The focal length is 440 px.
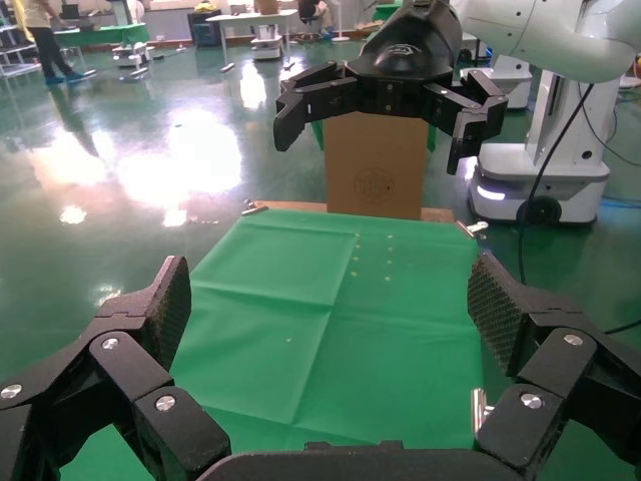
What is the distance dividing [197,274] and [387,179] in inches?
38.26

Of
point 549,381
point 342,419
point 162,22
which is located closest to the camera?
point 549,381

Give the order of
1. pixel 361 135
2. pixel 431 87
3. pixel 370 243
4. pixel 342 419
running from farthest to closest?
pixel 361 135
pixel 370 243
pixel 342 419
pixel 431 87

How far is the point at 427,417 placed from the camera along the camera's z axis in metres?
0.66

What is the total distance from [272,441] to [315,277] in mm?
393

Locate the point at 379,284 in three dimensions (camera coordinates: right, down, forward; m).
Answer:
(0.122, 0.092, 0.929)

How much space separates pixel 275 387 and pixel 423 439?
23.4 cm

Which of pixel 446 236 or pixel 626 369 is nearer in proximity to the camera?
pixel 626 369

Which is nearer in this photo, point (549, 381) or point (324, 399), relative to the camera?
point (549, 381)

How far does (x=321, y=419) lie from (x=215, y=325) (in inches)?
10.88

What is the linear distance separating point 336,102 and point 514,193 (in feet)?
6.74

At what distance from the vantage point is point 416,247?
3.458ft

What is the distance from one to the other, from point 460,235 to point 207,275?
0.62m

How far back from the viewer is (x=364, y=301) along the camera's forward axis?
87.7cm

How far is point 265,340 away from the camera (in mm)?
781

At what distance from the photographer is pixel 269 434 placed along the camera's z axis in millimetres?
625

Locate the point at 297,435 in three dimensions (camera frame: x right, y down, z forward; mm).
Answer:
(-33, 282, 624)

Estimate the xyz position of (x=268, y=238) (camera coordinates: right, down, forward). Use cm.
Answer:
(-12.7, -0.3, 106.3)

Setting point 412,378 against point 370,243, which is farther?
point 370,243

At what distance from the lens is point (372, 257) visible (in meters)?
1.01

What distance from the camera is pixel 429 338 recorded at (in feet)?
2.61

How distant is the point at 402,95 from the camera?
1.064ft

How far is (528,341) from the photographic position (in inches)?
4.70
